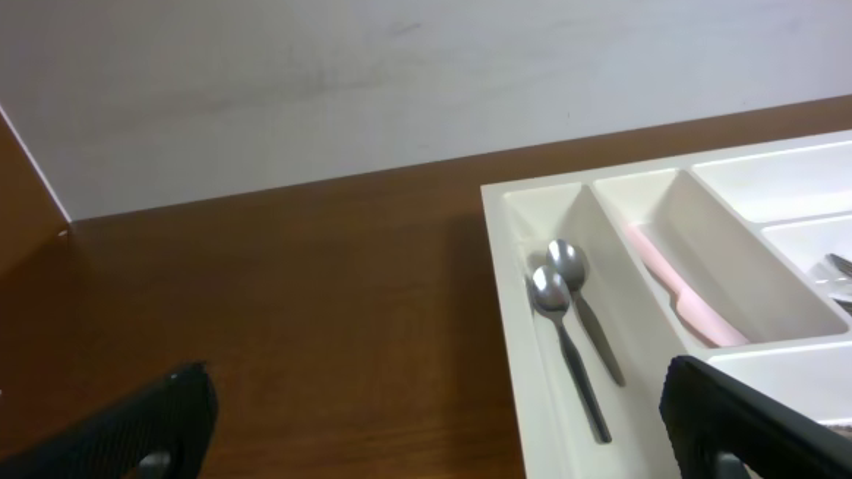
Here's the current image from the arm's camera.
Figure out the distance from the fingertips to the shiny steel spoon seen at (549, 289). Approximately 0.261m
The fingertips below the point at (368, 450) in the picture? No
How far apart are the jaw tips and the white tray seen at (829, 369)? Approximately 0.241m
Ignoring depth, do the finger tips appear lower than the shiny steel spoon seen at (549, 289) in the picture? Yes
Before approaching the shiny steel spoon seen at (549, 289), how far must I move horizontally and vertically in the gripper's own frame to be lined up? Right: 0.078m, down: 0.126m
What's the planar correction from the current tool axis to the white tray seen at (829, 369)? Right: 0.193m, down: 0.099m
